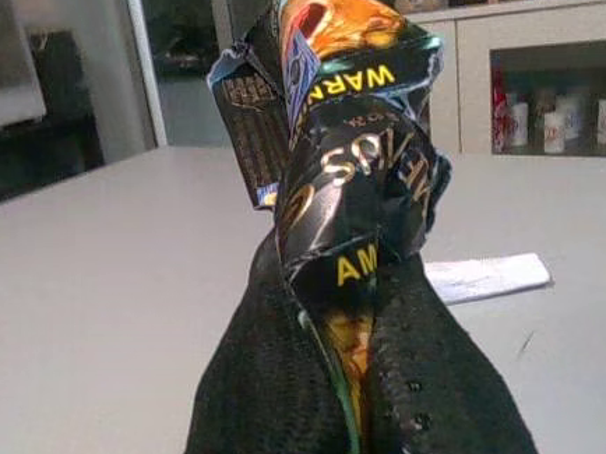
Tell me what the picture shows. Two dark gripper fingers pinch a crumpled, colorful black package over a light table, with a white strip lying behind it and a cabinet holding containers in the background.
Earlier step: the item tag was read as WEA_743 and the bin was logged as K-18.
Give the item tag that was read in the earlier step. WEA_743
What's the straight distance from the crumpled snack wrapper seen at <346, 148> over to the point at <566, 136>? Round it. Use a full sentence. As the crow flies, the crumpled snack wrapper seen at <346, 148> to the point at <566, 136> is 110 cm.
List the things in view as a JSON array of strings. ["crumpled black printed package", "dark gripper fingers", "pale tabletop", "white strip", "light-colored cabinet", "containers on a shelf"]
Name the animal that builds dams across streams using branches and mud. The beaver
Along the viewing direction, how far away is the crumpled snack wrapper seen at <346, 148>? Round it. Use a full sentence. In camera coordinates, the crumpled snack wrapper seen at <346, 148> has a depth of 7 cm.
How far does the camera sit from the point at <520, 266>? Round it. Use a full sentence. The point at <520, 266> lies at roughly 41 cm from the camera.
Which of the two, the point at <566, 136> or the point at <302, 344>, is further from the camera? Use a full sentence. Between the point at <302, 344> and the point at <566, 136>, the one that lies farther from the camera is the point at <566, 136>.
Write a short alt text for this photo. A dark gripper holds a crumpled black package with yellow and gold lettering above a pale tabletop.
